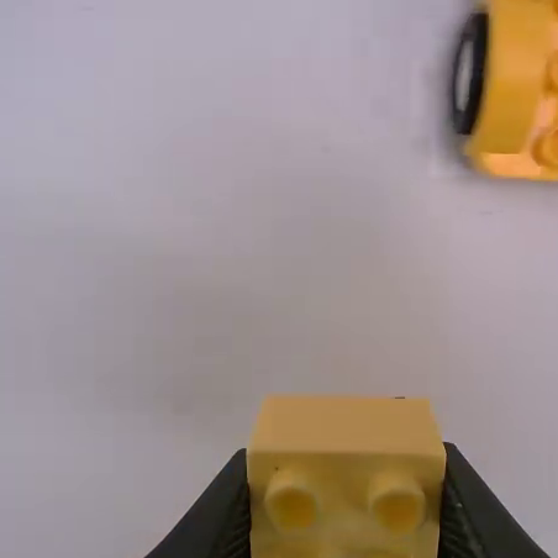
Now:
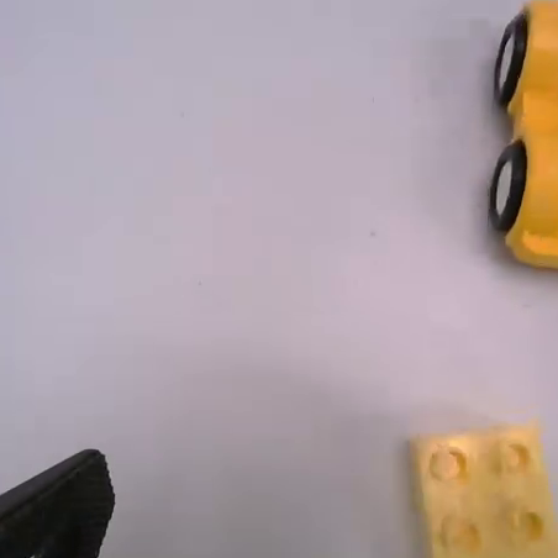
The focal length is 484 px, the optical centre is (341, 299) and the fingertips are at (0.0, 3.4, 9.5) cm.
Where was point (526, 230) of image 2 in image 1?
[484, 149]
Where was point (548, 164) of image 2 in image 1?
[512, 60]
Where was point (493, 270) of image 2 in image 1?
[450, 182]
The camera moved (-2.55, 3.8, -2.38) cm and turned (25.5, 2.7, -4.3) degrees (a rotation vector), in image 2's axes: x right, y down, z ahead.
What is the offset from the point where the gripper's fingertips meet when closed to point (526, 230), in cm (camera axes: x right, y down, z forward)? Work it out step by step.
Same point in image 1: (484, 149)
Lens distortion: small
Without the rotation = (484, 149) rotated by (-25.5, -2.7, 4.3) degrees = (458, 380)
Disparity in y = 380 - 230 = 150 px
Pixels from centre = 380 - 299 = 81 px
Depth = (focal length * move down - pixels from centre * move ahead) / disparity = (484 * 3.8 - 81 * (-2.38)) / 150 = (1839.2 - (-192.78)) / 150 = 2031.98 / 150 = 13.5 cm
Right of the camera = (x - centre x) * depth / focal length = (526 - 341) * 13.5 / 484 = 5.2 cm
Down from the camera = (y - centre y) * depth / focal length = (230 - 299) * 13.5 / 484 = -1.9 cm
From the fingertips = (right, down, depth) - fingertips = (5.2, -1.9, 13.5) - (0.0, 3.4, 9.5) = (5.2, -5.3, 4.0) cm
Is that point where the fingertips would close? no
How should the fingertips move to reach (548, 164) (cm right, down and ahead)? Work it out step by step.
Same point in image 1: (512, 60)
Lens distortion: small
Without the rotation = (512, 60) rotated by (-25.5, -2.7, 4.3) degrees = (479, 305)
Disparity in y = 305 - 164 = 141 px
Pixels from centre = 305 - 299 = 6 px
Depth = (focal length * move down - pixels from centre * move ahead) / disparity = (484 * 3.8 - 6 * (-2.38)) / 141 = (1839.2 - (-14.28)) / 141 = 1853.48 / 141 = 13.1 cm
Right of the camera = (x - centre x) * depth / focal length = (548 - 341) * 13.1 / 484 = 5.6 cm
Down from the camera = (y - centre y) * depth / focal length = (164 - 299) * 13.1 / 484 = -3.7 cm
From the fingertips = (right, down, depth) - fingertips = (5.6, -3.7, 13.1) - (0.0, 3.4, 9.5) = (5.6, -7.1, 3.6) cm
Is that point where the fingertips would close? no
